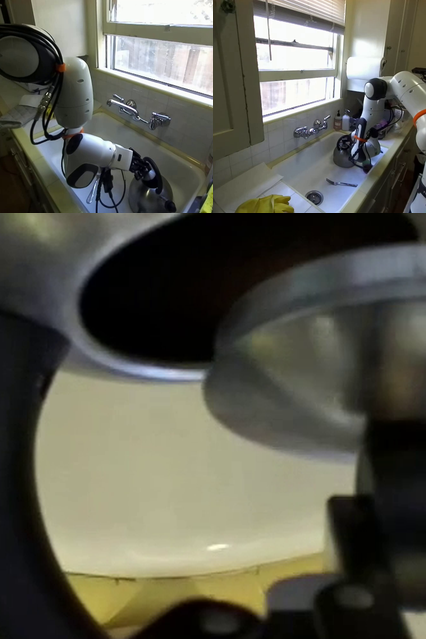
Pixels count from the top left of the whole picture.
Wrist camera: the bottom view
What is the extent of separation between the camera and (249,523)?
379 millimetres

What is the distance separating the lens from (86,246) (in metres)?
0.15

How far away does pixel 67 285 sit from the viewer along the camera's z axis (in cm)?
16.0

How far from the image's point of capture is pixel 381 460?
152 millimetres

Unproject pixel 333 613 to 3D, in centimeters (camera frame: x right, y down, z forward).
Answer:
(1.6, 2.5, 12.3)

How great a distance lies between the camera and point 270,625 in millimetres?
123

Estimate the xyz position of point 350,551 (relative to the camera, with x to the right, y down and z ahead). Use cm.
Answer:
(2.2, 2.0, 14.8)

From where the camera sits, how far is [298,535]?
0.38 metres

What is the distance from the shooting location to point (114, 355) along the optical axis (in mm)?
177

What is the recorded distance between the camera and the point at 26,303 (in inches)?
6.63

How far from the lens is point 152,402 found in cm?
36.9

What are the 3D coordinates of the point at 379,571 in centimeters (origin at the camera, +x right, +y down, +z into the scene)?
(2.5, 2.2, 13.9)
